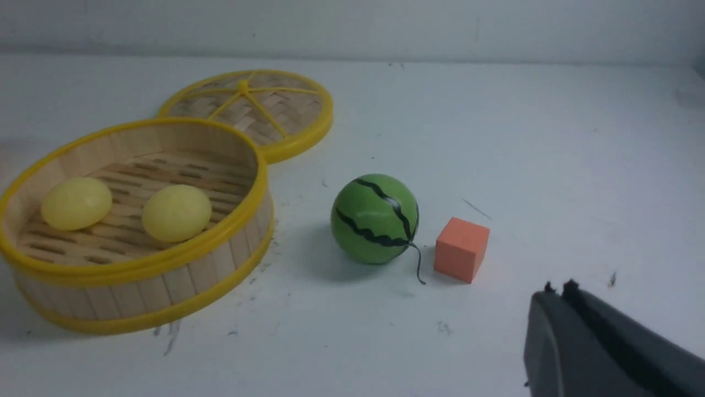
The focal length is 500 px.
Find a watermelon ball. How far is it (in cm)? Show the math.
Pixel: (375, 207)
Edge pixels: (374, 173), (374, 264)
Apparent size = 264 − 173 = 91 px
Real size ≈ 7.6 cm
Depth = focal length × real size / apparent size = 500 × 7.6 / 91 = 41.8 cm
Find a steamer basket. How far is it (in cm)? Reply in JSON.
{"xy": [108, 282], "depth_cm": 36.1}
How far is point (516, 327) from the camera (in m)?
0.383
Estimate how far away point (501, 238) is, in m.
0.466
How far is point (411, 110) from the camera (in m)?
0.674
